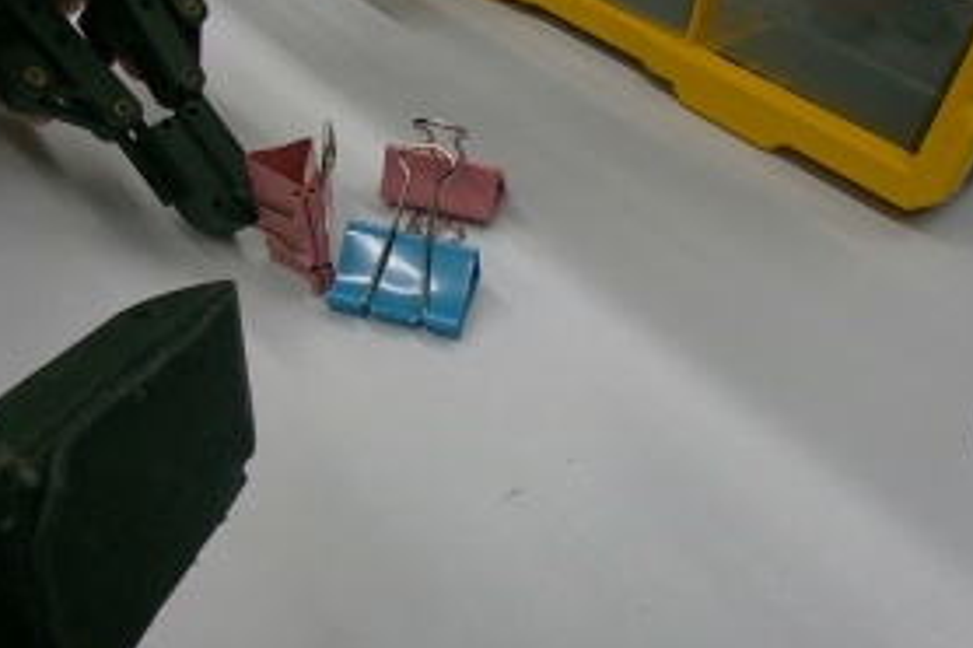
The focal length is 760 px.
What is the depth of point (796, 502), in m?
0.201
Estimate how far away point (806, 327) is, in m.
0.256
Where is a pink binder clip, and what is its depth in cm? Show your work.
Position in the image: (288, 169)
Edge pixels: (260, 208), (330, 208)
Apparent size = 330 - 260 = 70 px
Physical size ≈ 2.2 cm
Depth = focal length * physical size / apparent size = 760 * 2.2 / 70 = 23.9 cm
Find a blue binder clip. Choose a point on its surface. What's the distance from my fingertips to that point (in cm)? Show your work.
Where the fingertips would meet: pixel (612, 306), depth ≈ 11.2 cm
Blue binder clip: pixel (407, 281), depth ≈ 23.0 cm
Ahead = object depth - fingertip depth = 23.0 - 11.2 = 11.8 cm
Right of the fingertips ≈ -5.2 cm
Down from the fingertips ≈ 0.0 cm
Straight-line distance = sqrt(ahead^2 + right^2 + down^2) = sqrt(11.8^2 + (-5.2)^2 + 0.0^2) = 12.9 cm
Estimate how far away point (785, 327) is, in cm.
25.4
